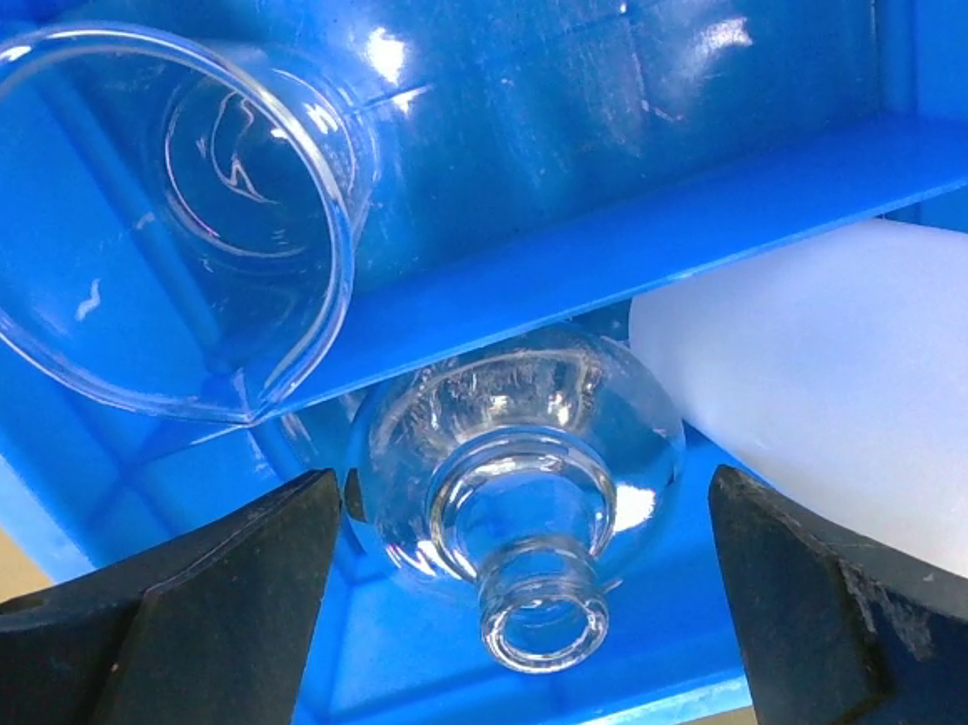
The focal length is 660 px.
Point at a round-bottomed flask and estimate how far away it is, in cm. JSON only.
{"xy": [517, 463], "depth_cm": 12.7}
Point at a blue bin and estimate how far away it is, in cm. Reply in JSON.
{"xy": [893, 107], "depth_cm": 15.4}
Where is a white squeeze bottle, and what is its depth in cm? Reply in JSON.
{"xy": [863, 359], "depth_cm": 11.4}
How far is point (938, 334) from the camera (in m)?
0.11
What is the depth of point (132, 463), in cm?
12.2
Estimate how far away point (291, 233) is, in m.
0.16
